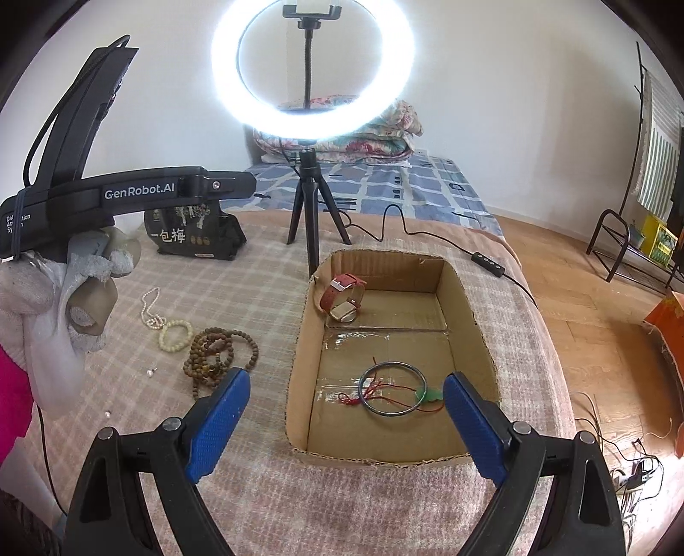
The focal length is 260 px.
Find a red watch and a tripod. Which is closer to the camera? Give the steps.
Red watch: at (331, 303), depth ≈ 29.1 cm
Tripod: at (312, 182), depth ≈ 36.4 cm
Depths: 29.1 < 36.4
Closer to the camera: red watch
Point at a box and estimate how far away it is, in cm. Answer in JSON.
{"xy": [414, 317], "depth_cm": 33.3}
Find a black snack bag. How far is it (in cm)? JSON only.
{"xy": [203, 230], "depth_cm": 42.0}
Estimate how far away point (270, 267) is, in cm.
42.9
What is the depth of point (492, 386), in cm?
19.5
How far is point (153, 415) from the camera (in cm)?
22.2
